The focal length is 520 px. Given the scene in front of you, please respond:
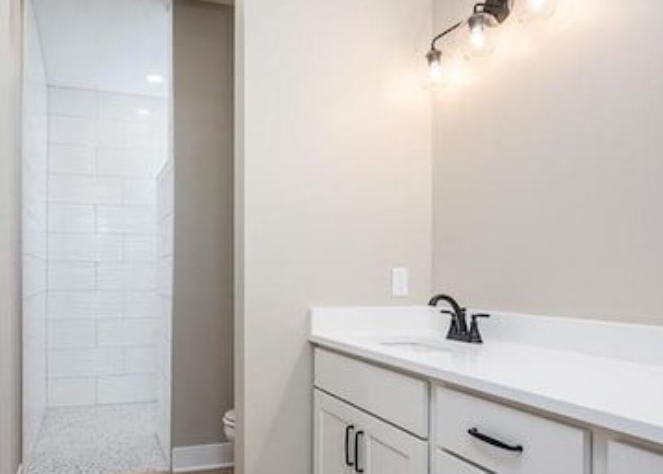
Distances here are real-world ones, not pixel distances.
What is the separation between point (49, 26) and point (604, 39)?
122 inches

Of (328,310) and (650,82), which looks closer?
(650,82)

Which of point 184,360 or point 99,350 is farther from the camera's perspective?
point 99,350

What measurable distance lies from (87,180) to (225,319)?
217 cm

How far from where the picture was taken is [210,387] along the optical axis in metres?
2.91

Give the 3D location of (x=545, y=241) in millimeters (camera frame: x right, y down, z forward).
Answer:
(680, 23, 1760)

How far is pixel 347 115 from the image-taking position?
2.16 metres

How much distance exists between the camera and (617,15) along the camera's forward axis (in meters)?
1.58

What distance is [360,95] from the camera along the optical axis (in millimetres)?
2185

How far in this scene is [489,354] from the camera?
1652mm

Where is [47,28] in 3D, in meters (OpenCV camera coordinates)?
(-1.81, -1.31, 3.23)

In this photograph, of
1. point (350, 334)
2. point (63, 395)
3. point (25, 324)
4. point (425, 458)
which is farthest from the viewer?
point (63, 395)

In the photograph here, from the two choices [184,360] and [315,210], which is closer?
[315,210]

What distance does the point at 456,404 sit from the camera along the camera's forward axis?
1.25 m

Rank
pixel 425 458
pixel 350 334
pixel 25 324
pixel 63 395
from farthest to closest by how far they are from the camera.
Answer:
pixel 63 395, pixel 25 324, pixel 350 334, pixel 425 458

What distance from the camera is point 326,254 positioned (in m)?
2.08

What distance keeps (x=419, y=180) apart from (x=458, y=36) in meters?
0.57

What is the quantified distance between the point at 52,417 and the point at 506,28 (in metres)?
3.94

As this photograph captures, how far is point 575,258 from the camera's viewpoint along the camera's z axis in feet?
5.44

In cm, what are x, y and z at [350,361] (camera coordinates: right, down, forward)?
(6, 43, 173)

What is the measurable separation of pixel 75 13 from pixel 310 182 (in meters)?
2.07

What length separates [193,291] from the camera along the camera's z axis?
294 cm

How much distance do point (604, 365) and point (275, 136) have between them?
52.5 inches
